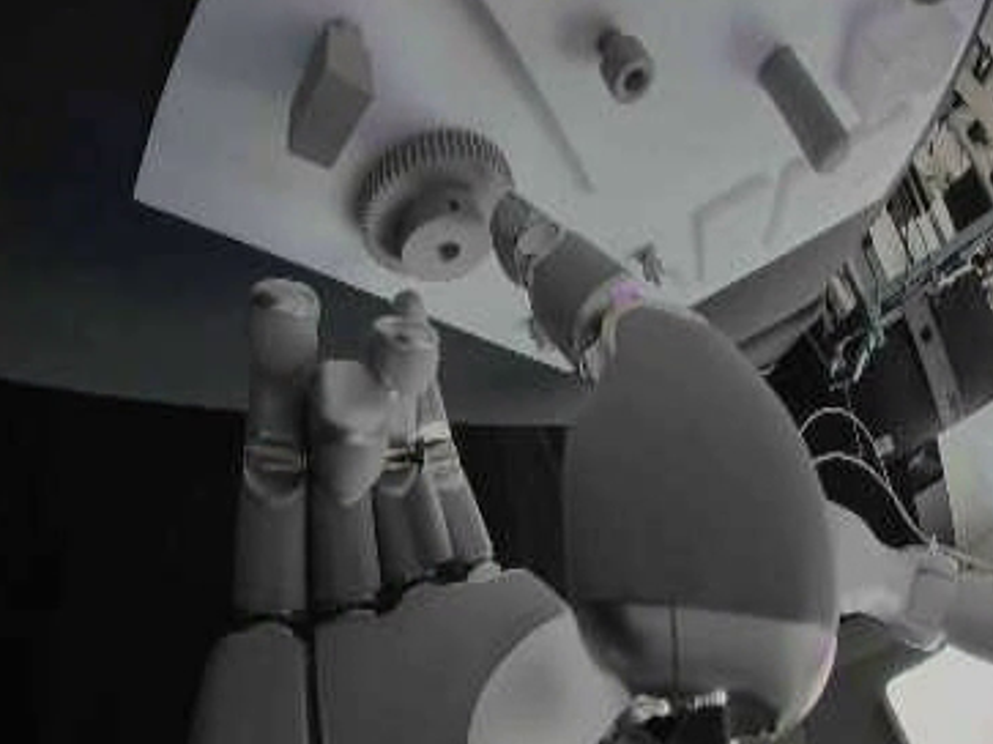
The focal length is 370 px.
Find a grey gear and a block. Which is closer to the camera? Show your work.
Grey gear: pixel (422, 198), depth ≈ 11.5 cm
Block: pixel (324, 88), depth ≈ 6.4 cm
Comparison: 6.4 < 11.5
Closer: block
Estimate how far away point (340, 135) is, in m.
0.07
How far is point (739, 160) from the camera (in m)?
0.16
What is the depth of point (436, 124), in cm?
10.7
